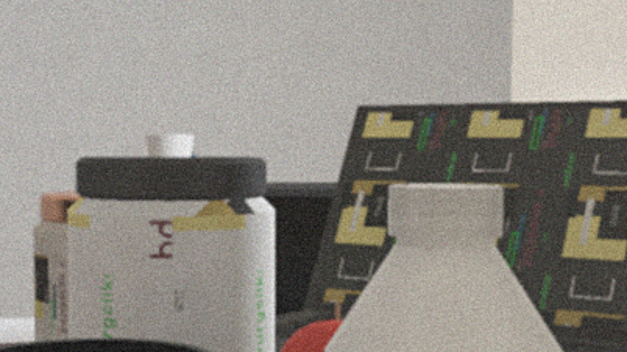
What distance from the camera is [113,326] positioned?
38.6 cm

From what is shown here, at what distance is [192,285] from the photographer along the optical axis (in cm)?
38.3

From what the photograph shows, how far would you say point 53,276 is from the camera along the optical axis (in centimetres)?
58.1

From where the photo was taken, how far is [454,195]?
28.2 centimetres

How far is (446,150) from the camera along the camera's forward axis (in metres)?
0.97

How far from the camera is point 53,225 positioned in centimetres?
58.7
